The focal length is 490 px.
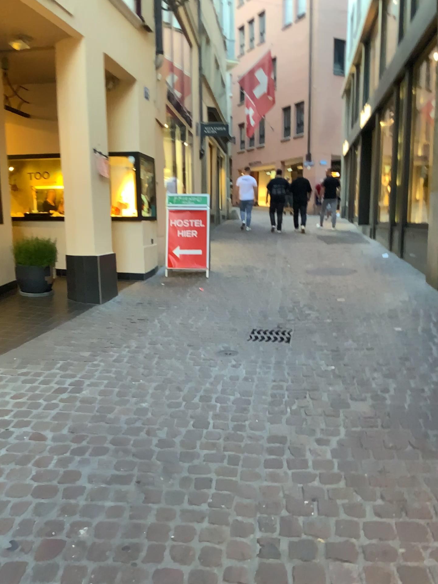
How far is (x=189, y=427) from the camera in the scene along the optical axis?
8.55 feet

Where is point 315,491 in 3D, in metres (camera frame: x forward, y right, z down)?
(2.03, 0.40, 0.83)

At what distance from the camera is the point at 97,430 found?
2559 millimetres

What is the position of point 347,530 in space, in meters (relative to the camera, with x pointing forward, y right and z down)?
(1.80, 0.47, 0.88)

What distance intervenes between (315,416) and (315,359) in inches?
36.0

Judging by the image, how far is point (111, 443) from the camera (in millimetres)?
2426

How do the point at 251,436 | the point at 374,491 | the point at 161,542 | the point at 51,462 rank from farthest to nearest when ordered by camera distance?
the point at 251,436 > the point at 51,462 > the point at 374,491 > the point at 161,542

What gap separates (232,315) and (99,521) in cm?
309

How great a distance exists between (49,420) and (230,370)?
126cm

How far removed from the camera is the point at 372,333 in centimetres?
407

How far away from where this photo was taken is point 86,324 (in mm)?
4467

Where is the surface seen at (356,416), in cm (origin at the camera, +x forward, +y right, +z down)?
(265, 75, 68)

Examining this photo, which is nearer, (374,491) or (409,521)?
(409,521)

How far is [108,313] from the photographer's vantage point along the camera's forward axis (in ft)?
16.1

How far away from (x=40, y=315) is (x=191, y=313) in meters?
1.47

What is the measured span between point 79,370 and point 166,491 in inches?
60.6

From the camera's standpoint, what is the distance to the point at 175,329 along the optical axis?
436 centimetres

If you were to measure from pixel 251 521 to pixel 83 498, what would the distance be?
27.2 inches

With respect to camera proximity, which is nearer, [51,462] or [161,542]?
[161,542]

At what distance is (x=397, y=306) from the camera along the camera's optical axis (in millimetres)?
4928

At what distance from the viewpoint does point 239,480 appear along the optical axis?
214cm

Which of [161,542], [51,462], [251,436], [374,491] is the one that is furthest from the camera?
[251,436]

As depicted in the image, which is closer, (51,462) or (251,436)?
(51,462)
